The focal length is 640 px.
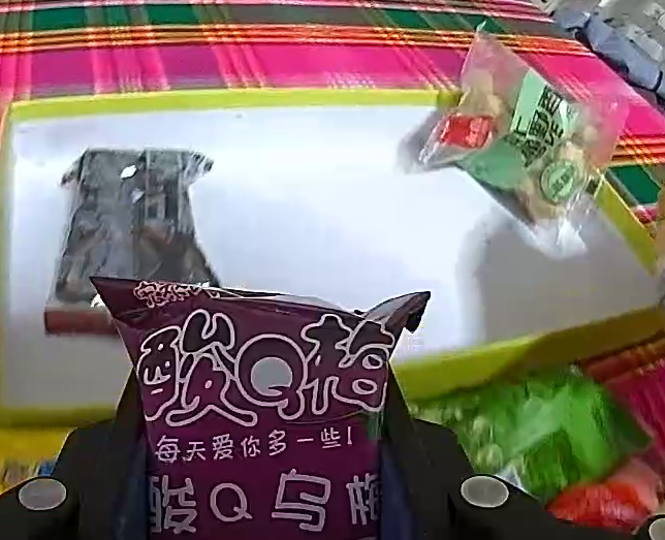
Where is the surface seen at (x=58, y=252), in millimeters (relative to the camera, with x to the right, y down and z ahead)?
(-108, -6, 235)

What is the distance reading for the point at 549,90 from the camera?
0.28 meters

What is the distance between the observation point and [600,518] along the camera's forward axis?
0.587 ft

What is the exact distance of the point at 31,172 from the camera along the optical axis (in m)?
0.26

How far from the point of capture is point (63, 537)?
69 millimetres

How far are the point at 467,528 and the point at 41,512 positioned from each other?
0.175ft

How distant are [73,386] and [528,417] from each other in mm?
149

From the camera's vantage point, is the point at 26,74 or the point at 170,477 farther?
the point at 26,74

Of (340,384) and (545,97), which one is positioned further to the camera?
(545,97)

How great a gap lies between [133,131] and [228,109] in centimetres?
4.5

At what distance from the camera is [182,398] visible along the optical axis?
9.4 centimetres

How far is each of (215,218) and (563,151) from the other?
0.548 ft

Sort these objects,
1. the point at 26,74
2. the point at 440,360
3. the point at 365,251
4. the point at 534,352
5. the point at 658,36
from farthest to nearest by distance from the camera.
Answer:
1. the point at 658,36
2. the point at 26,74
3. the point at 365,251
4. the point at 534,352
5. the point at 440,360

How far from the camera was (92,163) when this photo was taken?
23.2 centimetres

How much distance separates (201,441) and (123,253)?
14.6 centimetres

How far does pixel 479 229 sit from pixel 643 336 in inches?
3.79

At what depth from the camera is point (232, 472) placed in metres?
0.09

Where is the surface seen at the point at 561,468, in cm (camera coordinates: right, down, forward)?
(7.7, 6.7, 19.6)

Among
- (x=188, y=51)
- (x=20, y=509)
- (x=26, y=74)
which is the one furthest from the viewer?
(x=188, y=51)

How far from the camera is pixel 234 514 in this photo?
0.09 metres

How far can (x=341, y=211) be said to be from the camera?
0.942 ft

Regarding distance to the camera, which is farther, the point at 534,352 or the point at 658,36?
the point at 658,36

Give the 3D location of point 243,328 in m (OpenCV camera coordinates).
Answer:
(-0.014, 0.009, 0.100)
